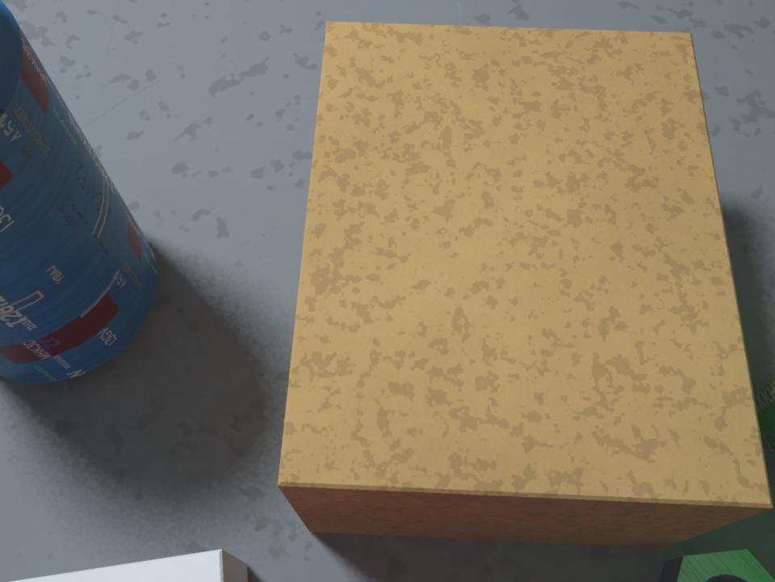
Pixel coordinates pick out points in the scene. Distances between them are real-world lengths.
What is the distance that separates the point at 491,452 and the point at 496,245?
0.174ft

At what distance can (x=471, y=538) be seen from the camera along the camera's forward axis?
0.751 feet

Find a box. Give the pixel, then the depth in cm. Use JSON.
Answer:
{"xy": [517, 294], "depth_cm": 18.4}

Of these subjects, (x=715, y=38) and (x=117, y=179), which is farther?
(x=715, y=38)

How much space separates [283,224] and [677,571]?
17.4cm

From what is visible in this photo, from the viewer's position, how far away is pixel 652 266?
0.614 ft

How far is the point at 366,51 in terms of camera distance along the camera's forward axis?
8.56 inches

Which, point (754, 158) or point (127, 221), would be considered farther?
point (754, 158)

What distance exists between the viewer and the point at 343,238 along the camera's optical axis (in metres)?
0.19

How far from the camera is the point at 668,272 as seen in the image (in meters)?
0.19

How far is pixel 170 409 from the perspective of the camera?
0.817ft

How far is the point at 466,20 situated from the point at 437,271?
0.18 m

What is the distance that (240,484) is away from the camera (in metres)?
0.24

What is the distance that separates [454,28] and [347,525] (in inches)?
5.86

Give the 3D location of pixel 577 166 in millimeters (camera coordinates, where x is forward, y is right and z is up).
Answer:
(200, 51, 33)

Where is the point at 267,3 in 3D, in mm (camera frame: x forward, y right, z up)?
(327, -53, 126)

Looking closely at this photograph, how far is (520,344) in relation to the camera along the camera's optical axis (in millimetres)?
178
